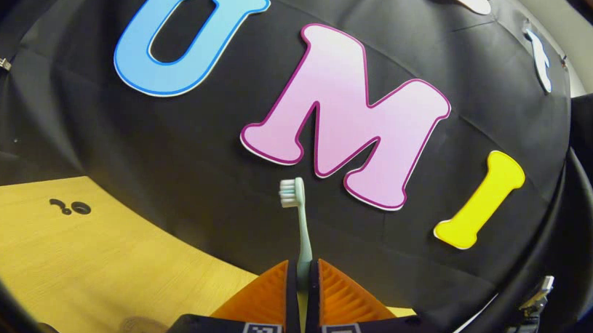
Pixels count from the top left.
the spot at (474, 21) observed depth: 364 mm
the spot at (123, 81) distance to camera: 369 mm
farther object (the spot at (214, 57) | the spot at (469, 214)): The spot at (469, 214)
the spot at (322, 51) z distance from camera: 381 mm
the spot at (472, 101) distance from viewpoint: 409 mm
